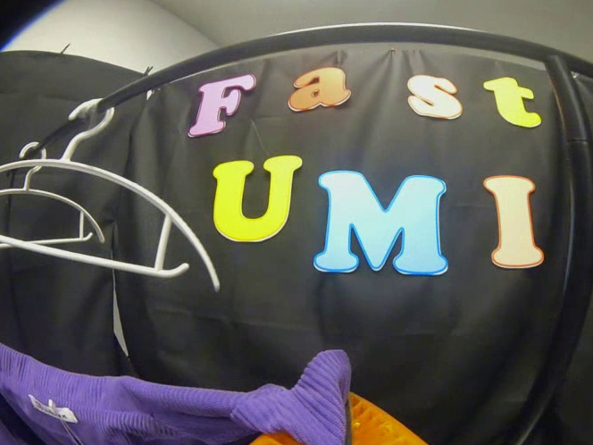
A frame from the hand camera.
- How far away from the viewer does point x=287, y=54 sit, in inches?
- About 40.1 in
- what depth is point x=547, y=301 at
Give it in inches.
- About 22.0 in
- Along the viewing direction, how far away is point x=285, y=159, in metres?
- About 0.875 m
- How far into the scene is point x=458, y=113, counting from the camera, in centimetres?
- About 76.4 cm
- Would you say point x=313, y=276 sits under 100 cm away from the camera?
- Yes
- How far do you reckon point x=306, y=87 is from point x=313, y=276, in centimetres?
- About 75.8 cm
